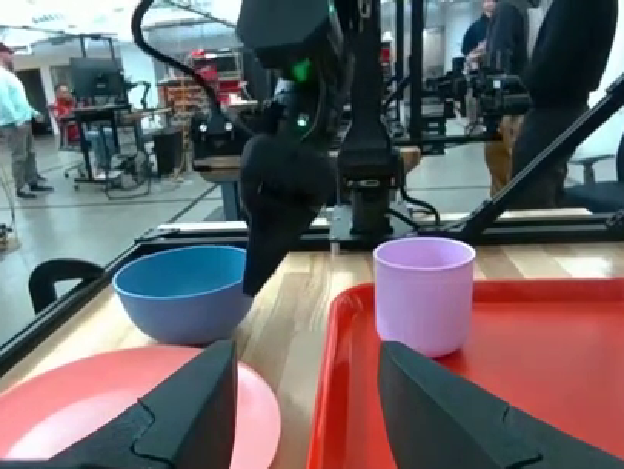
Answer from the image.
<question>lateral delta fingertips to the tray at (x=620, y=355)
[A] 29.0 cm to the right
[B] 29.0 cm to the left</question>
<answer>[A] 29.0 cm to the right</answer>
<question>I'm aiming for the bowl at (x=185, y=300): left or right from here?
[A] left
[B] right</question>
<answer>[A] left</answer>
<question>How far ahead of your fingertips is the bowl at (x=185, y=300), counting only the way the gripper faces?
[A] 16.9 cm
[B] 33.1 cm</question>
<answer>[B] 33.1 cm</answer>
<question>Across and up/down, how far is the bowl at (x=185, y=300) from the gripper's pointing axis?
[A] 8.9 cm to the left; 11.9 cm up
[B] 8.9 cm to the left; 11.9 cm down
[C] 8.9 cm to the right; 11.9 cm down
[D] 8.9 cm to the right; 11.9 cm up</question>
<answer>[B] 8.9 cm to the left; 11.9 cm down</answer>
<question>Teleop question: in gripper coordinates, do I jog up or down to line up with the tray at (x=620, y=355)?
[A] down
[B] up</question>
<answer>[A] down</answer>
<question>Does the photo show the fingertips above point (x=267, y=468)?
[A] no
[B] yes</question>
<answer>[B] yes</answer>
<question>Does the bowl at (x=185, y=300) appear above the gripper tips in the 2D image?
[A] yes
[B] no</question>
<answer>[A] yes</answer>
